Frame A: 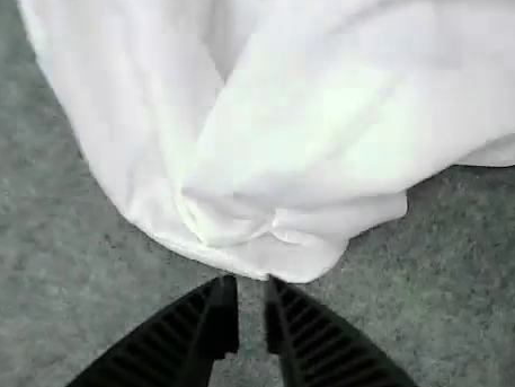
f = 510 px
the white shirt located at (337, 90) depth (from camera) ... 7.2 inches
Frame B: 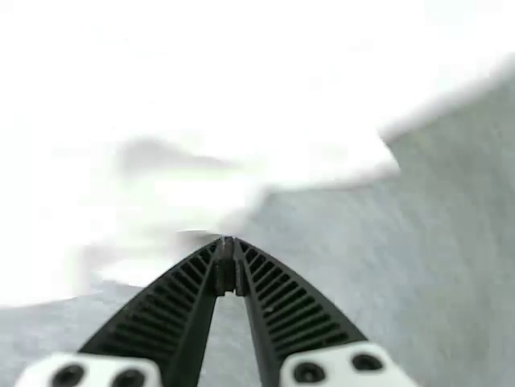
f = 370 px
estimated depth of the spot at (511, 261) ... 8.7 inches
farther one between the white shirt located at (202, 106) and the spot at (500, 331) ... The spot at (500, 331)
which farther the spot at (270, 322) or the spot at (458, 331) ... The spot at (458, 331)
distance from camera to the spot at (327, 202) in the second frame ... 7.9 inches
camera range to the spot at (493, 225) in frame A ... 8.3 inches
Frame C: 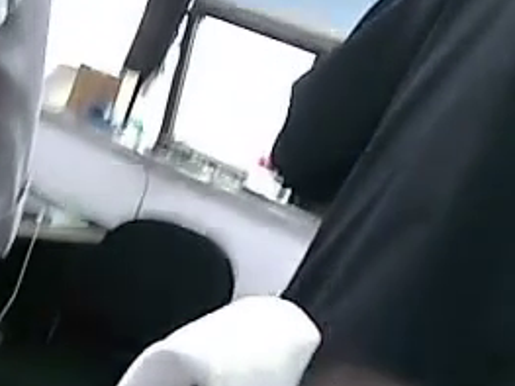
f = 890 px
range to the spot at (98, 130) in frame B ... 7.3 inches
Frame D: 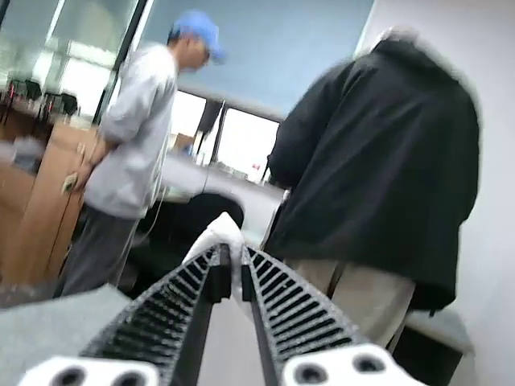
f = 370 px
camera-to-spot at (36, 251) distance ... 67.1 inches
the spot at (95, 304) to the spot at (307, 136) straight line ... 22.1 inches
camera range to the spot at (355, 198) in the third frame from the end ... 7.9 inches
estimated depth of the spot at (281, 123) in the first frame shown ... 7.3 inches
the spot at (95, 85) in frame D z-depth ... 86.0 inches
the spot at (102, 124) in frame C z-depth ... 75.6 inches
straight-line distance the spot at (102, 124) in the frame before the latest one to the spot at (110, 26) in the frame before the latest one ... 8.4 inches
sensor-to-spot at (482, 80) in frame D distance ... 61.3 inches
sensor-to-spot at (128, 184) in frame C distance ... 74.9 inches
